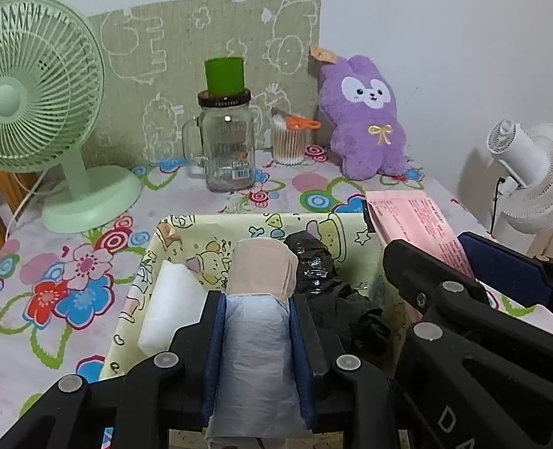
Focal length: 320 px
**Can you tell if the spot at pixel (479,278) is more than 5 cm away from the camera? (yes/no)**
yes

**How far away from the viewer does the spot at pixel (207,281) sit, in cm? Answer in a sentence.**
The spot at pixel (207,281) lies at roughly 26.6 cm from the camera.

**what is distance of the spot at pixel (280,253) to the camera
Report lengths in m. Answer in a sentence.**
Looking through the camera, the spot at pixel (280,253) is about 0.131 m away.

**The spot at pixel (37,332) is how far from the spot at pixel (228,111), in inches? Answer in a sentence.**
In the real scene, the spot at pixel (228,111) and the spot at pixel (37,332) are separated by 13.4 in, point to point.

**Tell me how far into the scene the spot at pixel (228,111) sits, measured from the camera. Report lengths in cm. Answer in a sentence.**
The distance from the camera to the spot at pixel (228,111) is 37.8 cm.

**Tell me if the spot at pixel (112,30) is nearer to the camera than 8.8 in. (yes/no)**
no

